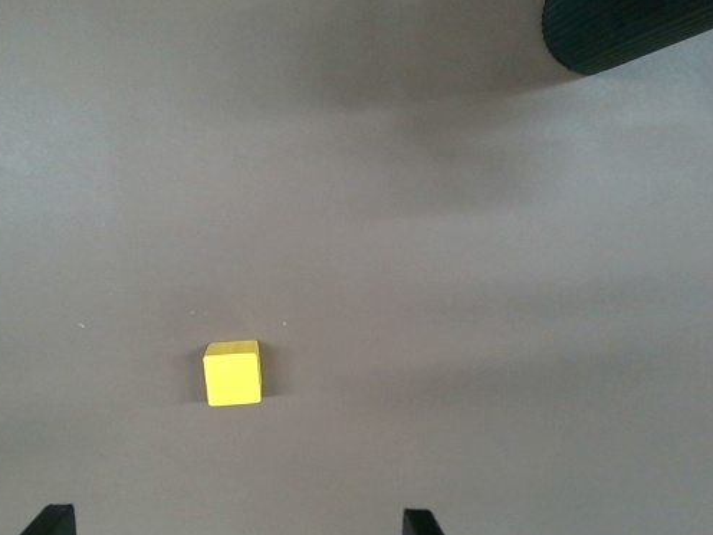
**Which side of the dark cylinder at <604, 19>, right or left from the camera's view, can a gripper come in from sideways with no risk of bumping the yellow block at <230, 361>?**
right

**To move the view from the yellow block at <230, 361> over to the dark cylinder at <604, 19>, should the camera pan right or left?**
right

